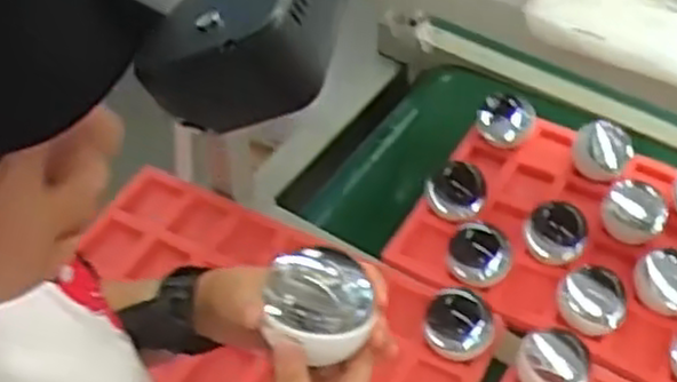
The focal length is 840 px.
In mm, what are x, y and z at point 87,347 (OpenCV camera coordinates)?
(-146, 91, 506)

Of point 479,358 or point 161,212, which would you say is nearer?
point 479,358

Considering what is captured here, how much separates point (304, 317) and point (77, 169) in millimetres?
250

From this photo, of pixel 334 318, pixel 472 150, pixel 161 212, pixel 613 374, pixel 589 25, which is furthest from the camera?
pixel 472 150

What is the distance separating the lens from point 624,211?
0.98 metres

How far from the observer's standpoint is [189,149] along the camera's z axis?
1049 mm

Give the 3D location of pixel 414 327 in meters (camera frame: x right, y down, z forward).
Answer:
(0.084, 0.150, 0.923)

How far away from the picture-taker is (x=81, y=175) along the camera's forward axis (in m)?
0.31

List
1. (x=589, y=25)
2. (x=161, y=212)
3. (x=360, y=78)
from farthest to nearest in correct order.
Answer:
(x=360, y=78), (x=161, y=212), (x=589, y=25)

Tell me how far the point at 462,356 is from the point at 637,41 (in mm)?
397

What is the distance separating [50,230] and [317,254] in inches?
9.45

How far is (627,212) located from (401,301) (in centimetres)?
29.7

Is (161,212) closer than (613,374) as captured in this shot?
No

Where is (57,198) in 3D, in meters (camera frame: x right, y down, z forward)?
(-0.099, 0.003, 0.307)

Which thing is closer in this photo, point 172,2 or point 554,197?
point 172,2

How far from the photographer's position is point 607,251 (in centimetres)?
98.8

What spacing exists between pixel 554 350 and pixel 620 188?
285 millimetres

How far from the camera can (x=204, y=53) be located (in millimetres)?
224

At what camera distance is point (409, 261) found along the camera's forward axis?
3.378 ft

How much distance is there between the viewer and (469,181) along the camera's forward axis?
104.5 centimetres

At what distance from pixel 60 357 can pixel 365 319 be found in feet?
0.60

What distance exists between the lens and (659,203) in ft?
3.27

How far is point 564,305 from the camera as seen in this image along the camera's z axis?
0.92 meters
